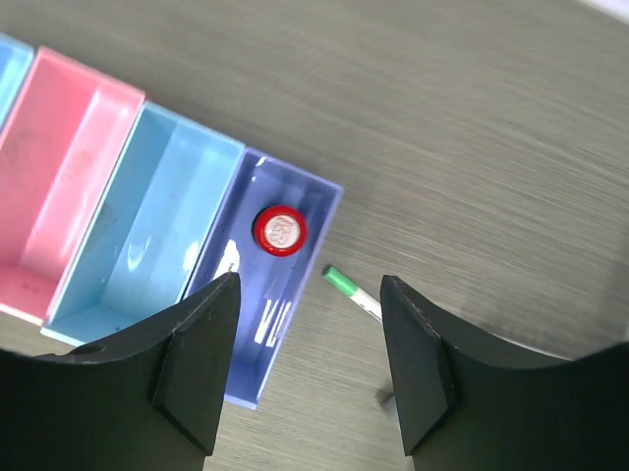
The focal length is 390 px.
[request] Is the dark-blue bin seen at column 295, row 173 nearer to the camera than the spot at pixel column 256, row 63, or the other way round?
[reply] the dark-blue bin seen at column 295, row 173
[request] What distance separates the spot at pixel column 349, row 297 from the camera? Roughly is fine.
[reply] about 14 inches
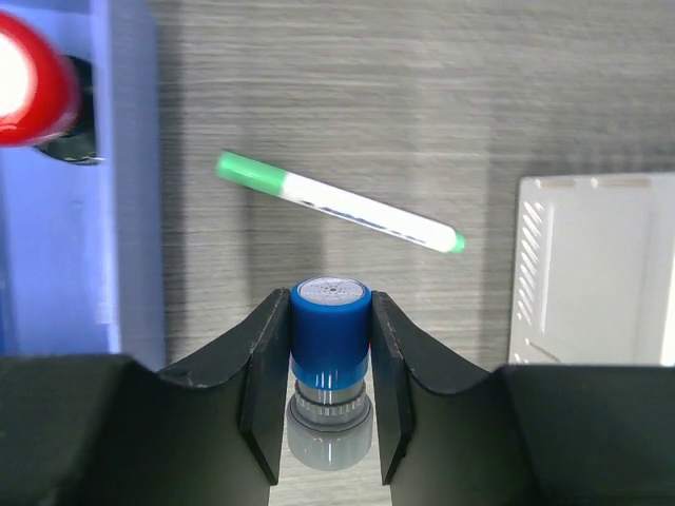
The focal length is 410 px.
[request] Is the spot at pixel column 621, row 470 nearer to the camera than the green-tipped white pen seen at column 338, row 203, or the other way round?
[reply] the spot at pixel column 621, row 470
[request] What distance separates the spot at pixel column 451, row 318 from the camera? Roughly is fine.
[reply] about 9 inches
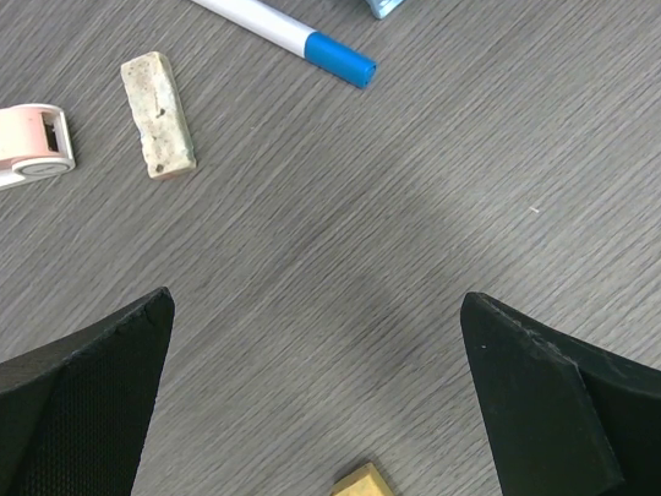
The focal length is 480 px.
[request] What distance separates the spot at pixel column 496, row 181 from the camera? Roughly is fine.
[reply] about 8 inches
